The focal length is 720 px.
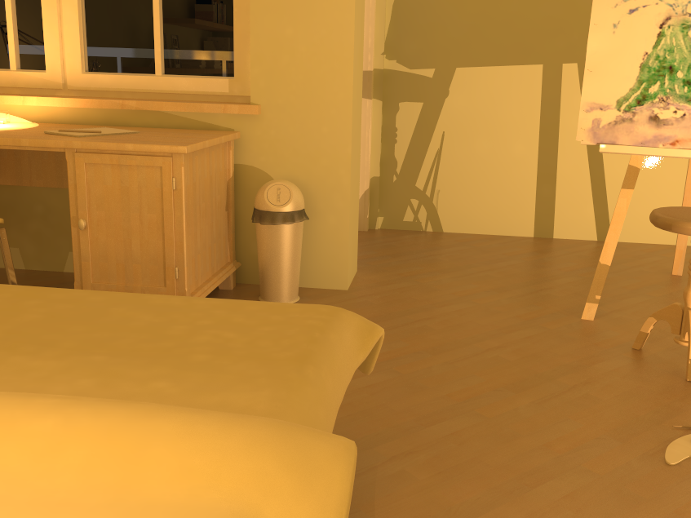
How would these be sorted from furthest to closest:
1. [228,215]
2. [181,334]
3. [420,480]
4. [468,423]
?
[228,215] > [468,423] > [420,480] > [181,334]

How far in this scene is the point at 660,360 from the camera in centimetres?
264

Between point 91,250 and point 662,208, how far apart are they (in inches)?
84.1

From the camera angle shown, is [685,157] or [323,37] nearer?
[685,157]

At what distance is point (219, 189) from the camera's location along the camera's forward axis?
10.3ft

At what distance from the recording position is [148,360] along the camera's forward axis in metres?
1.46

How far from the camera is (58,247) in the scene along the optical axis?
356 centimetres

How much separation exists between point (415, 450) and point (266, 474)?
40.3 inches

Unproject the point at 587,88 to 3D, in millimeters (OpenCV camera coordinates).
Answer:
(1009, -710, 2966)

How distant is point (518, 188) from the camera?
179 inches

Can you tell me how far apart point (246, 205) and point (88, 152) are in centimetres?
84

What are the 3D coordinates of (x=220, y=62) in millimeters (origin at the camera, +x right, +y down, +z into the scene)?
(-581, -916, 3375)

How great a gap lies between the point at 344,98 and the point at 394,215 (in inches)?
63.6

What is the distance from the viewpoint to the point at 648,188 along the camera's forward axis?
174 inches

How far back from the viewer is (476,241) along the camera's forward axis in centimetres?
446

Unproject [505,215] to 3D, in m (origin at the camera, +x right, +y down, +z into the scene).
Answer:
(1.03, -0.28, 4.60)

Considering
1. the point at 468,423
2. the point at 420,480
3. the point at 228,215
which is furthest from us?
the point at 228,215

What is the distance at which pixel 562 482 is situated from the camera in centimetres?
184

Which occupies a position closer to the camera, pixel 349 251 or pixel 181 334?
pixel 181 334

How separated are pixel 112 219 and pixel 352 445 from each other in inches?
74.9

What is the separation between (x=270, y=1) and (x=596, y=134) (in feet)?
4.93

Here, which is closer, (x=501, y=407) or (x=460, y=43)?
(x=501, y=407)

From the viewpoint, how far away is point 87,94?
138 inches
